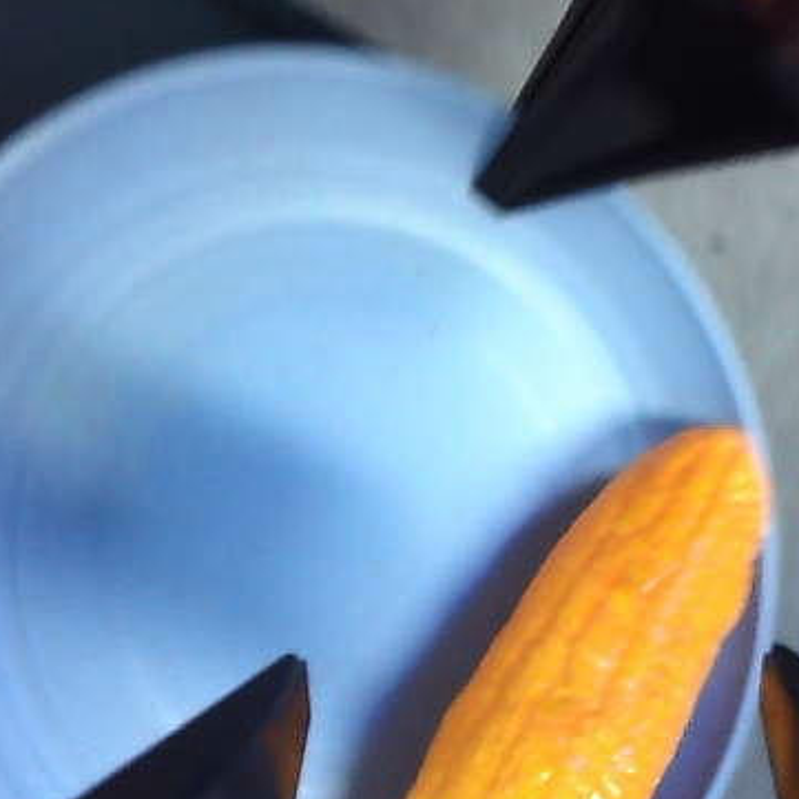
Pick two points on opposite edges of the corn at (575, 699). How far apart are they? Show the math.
Real span ≈ 4.8 cm
Opposite edges: (485, 655), (676, 748)
Span in pixels = √((676 - 485)² + (748 - 655)²) = 212 px
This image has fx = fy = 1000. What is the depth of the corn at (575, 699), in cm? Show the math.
Depth = focal length · real span / span in pixels = 1000 · 4.8 / 212 = 22.6 cm
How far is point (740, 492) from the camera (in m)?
0.244
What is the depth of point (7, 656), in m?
0.212
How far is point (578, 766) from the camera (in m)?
0.214
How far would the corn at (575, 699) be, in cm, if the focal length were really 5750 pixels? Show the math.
Depth = focal length · real span / span in pixels = 5750 · 4.8 / 212 = 130.2 cm
